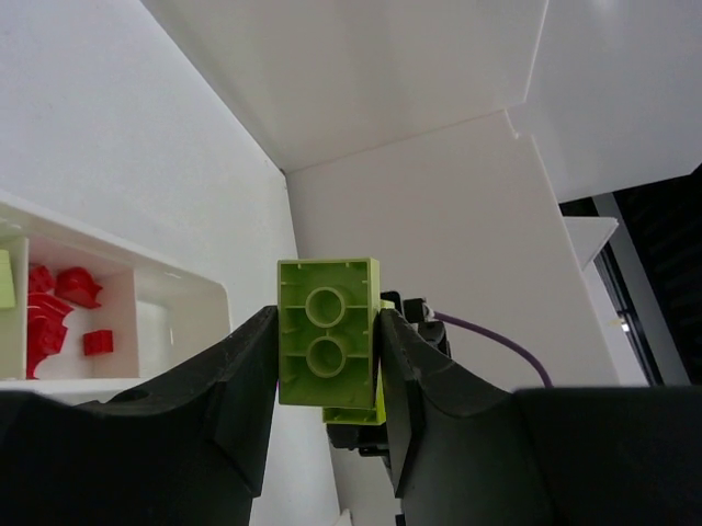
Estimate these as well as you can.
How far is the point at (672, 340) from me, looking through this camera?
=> Depth: 125.1 inches.
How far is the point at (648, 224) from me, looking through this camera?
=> Depth: 126.8 inches.
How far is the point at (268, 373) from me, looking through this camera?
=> Depth: 4.6 inches.
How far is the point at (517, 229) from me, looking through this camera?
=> Depth: 33.6 inches.
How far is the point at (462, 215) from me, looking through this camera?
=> Depth: 34.9 inches.
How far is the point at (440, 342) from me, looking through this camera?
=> Depth: 13.1 inches.
